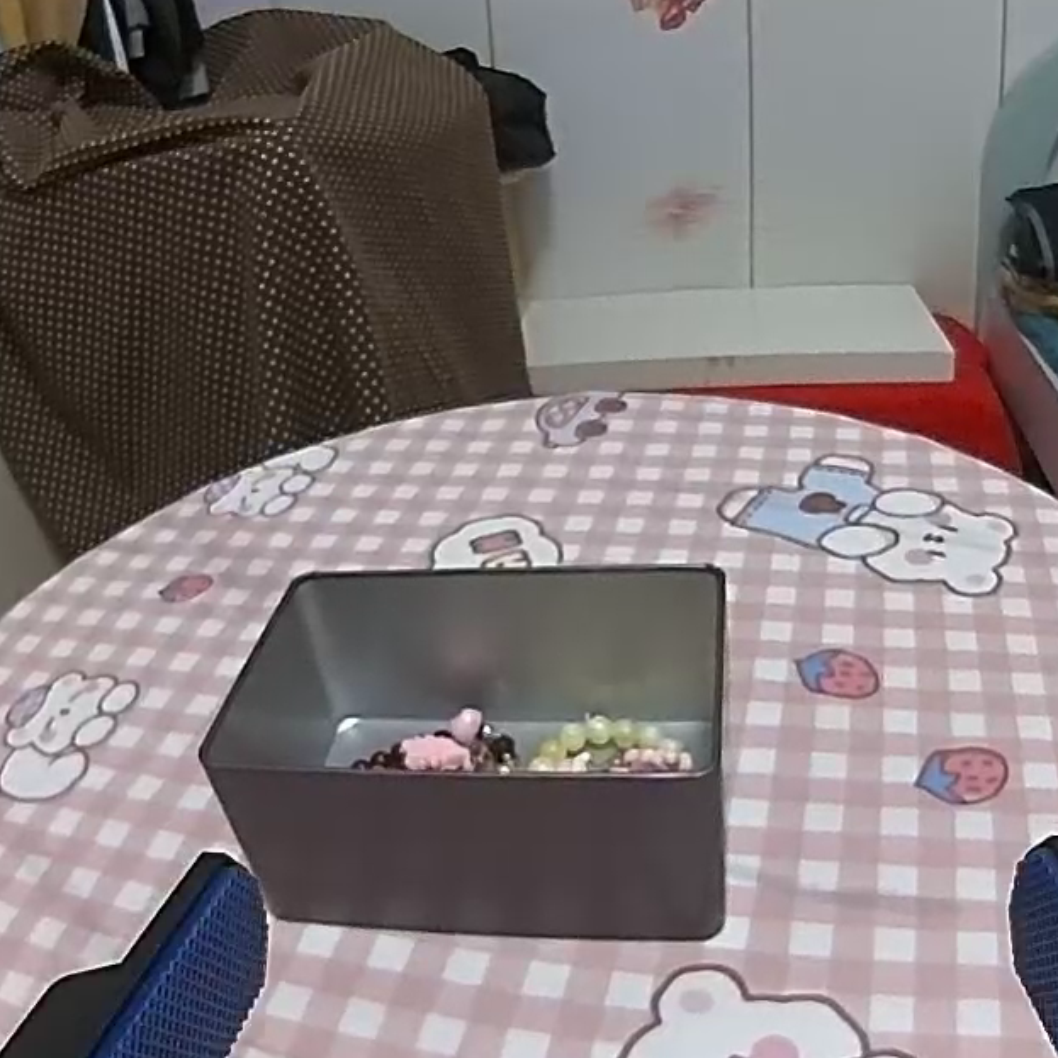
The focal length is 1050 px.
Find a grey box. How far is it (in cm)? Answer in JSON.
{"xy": [357, 663], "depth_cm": 35.7}
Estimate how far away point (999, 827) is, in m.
0.32
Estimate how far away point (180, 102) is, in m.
1.33
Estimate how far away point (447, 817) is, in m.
0.27
